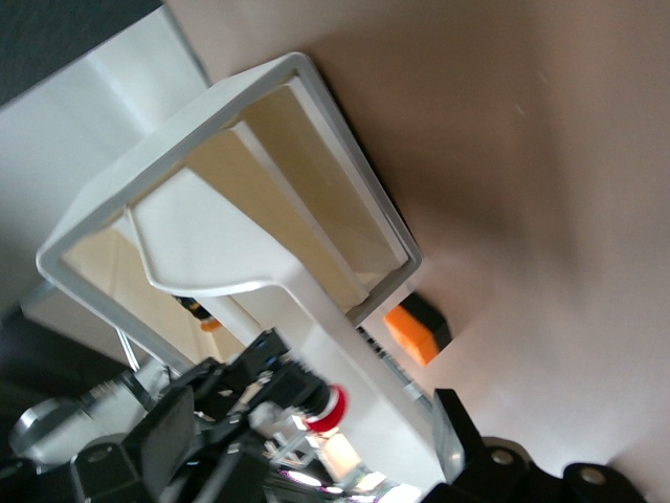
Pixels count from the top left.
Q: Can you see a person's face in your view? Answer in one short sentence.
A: No, there is no face in view.
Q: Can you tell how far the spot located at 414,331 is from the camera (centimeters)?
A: 61.1 cm.
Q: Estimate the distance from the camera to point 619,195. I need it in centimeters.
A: 20.3 cm.
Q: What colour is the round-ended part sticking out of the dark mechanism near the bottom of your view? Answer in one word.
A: Red
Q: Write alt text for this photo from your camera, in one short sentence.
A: A tilted view of an open, pale container with a grey rim, an orange and black block beside it and dark gripper parts along the bottom.
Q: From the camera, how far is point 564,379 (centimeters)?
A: 40.3 cm.
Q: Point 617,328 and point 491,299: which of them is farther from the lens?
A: Point 491,299.
